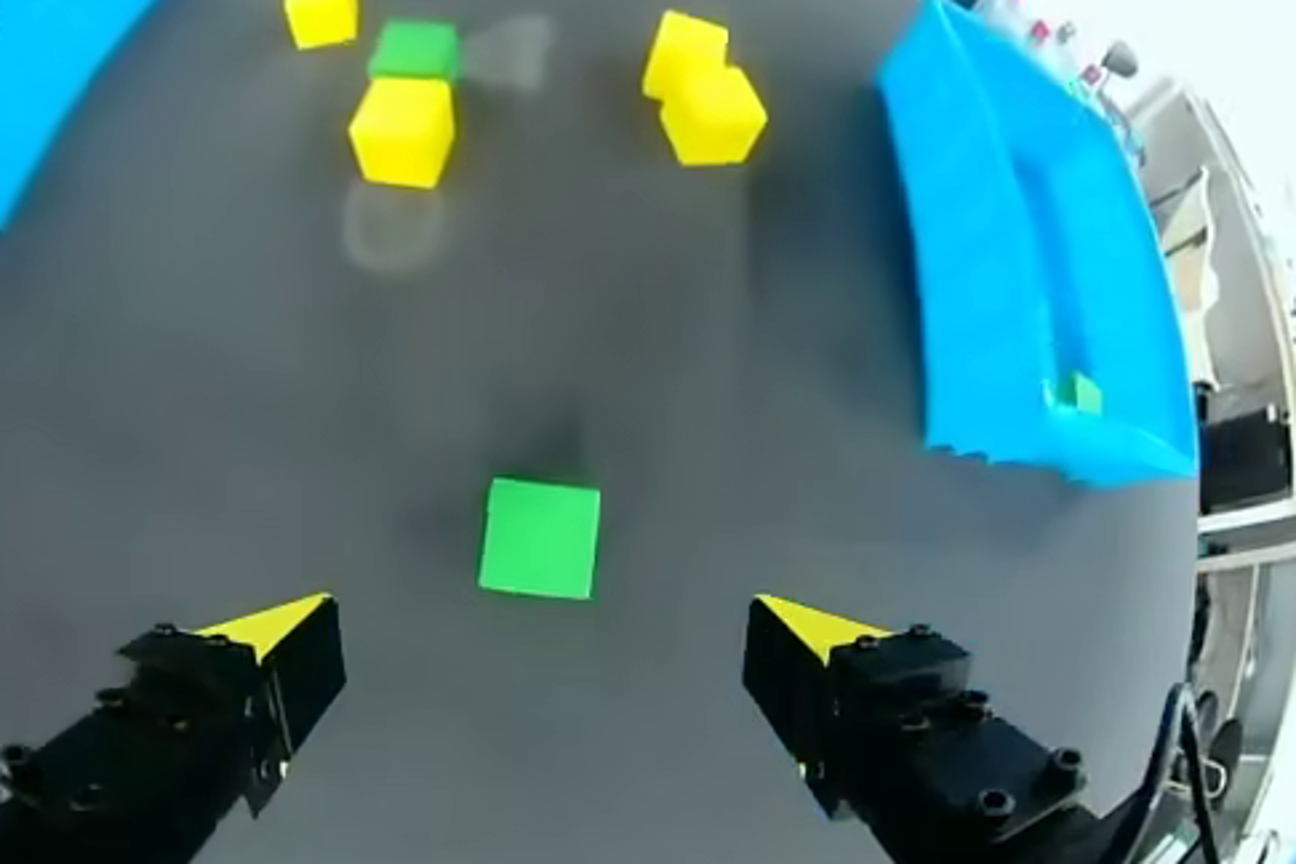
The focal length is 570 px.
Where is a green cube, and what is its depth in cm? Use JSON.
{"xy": [542, 526], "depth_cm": 14.3}
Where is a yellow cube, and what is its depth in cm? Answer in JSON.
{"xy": [401, 132], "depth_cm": 17.0}
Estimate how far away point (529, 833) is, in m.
0.15
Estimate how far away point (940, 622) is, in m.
0.18
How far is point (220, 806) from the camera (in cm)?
4.9
